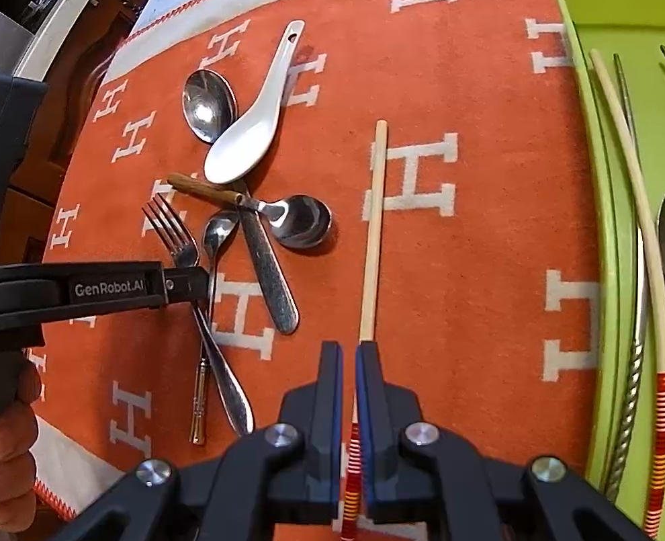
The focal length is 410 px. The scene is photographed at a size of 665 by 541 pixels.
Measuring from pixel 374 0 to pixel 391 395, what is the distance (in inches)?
10.27

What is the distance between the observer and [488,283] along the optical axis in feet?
0.541

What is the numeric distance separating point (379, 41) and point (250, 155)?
108 millimetres

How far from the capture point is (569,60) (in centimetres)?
16.8

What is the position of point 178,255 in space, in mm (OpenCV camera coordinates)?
(-98, -9, 248)

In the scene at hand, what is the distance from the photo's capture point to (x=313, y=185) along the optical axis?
219 millimetres

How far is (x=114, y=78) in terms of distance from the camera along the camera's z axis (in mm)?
398

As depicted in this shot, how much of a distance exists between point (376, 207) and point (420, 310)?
0.182 ft

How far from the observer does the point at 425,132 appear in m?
0.196

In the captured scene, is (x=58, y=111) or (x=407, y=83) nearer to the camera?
(x=407, y=83)

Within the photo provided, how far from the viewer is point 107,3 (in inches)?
19.66

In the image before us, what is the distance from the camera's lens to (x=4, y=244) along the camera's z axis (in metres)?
0.398

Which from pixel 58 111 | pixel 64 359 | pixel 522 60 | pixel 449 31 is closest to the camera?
pixel 522 60

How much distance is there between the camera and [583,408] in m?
0.134

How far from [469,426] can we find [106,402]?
0.246m

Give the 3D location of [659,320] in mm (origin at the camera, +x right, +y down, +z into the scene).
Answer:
(124, 21, 119)

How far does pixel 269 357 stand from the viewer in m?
0.204

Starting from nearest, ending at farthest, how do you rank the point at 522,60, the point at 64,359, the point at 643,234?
the point at 643,234
the point at 522,60
the point at 64,359

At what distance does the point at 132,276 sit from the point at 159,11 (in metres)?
0.451

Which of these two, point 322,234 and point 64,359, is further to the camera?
point 64,359

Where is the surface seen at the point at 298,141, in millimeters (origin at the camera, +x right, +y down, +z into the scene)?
(-20, -76, 233)

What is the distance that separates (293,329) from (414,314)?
61mm
